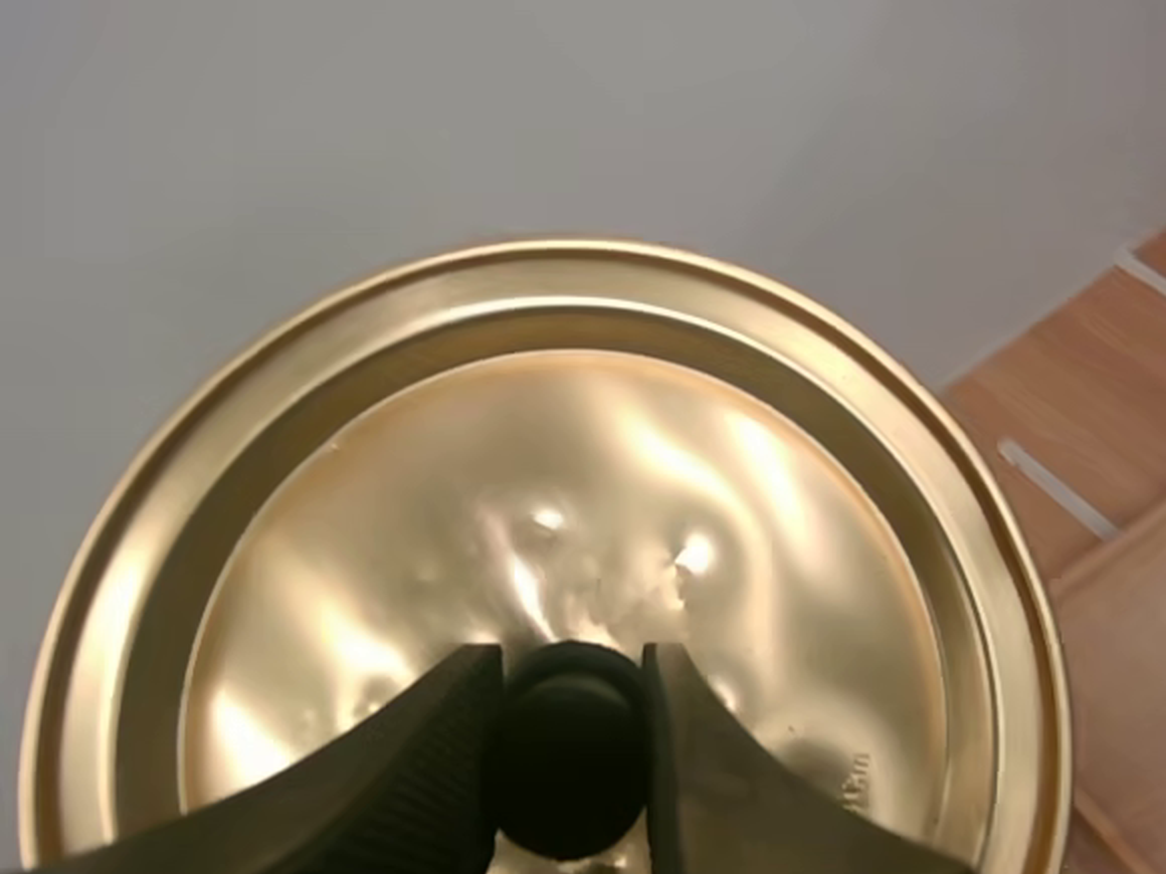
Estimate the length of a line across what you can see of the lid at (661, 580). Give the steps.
Real size ~ 17.1 cm
Opposite edges: (90, 533), (1048, 613)
Size in the image = sqrt((1048 - 90)**2 + (613 - 533)**2) = 961 px
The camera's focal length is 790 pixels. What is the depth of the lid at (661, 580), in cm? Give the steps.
Depth = focal length * real size / size in the image = 790 * 17.1 / 961 = 14.1 cm
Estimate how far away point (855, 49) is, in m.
0.287
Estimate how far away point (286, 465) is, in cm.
15.1
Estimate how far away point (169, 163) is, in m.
0.230
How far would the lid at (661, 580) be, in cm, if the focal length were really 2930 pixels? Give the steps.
Depth = focal length * real size / size in the image = 2930 * 17.1 / 961 = 52.1 cm
